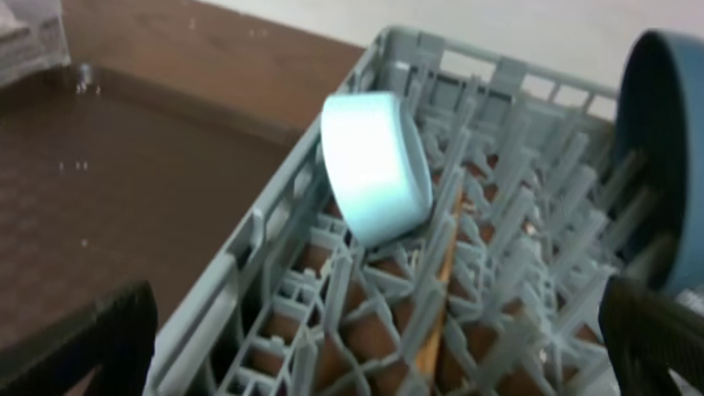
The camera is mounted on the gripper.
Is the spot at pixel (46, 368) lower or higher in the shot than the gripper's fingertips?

lower

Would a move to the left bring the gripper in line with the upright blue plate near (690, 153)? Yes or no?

no

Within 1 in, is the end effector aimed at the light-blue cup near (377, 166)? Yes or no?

no

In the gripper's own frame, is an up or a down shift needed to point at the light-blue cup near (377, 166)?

down

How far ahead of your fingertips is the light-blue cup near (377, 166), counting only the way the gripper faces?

17 cm

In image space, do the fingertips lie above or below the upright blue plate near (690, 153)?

below

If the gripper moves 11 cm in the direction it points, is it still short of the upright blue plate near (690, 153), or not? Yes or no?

yes

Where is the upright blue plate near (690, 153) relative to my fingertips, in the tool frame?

right 17 cm; down 3 cm; forward 15 cm

